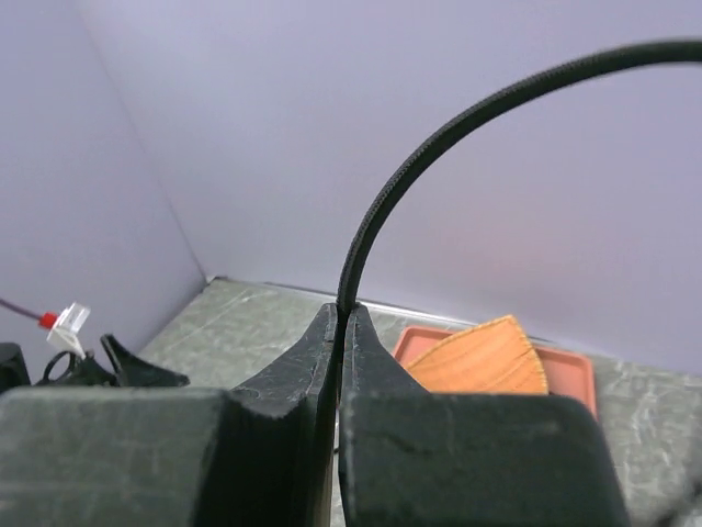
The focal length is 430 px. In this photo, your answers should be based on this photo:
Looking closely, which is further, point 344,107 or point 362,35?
point 344,107

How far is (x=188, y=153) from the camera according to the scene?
91.4cm

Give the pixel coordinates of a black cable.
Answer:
[443, 136]

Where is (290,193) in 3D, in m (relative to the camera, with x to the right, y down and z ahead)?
(-0.139, -0.136, 0.872)

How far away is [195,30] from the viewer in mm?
718

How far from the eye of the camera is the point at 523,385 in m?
0.652

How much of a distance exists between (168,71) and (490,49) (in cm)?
58.5

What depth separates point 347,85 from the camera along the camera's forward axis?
67.0 centimetres

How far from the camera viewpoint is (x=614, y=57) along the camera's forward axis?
0.105 m

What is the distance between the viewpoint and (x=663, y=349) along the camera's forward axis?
726 millimetres

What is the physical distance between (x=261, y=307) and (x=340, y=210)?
318 mm

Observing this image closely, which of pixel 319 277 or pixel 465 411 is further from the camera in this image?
pixel 319 277

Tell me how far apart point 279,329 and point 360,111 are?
1.596ft

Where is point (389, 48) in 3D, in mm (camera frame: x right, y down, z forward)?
(43, -300, 607)

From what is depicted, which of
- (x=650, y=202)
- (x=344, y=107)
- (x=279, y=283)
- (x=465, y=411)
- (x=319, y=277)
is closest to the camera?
(x=465, y=411)

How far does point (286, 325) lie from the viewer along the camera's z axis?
0.935 meters

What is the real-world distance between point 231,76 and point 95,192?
375 millimetres

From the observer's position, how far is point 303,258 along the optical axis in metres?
0.980
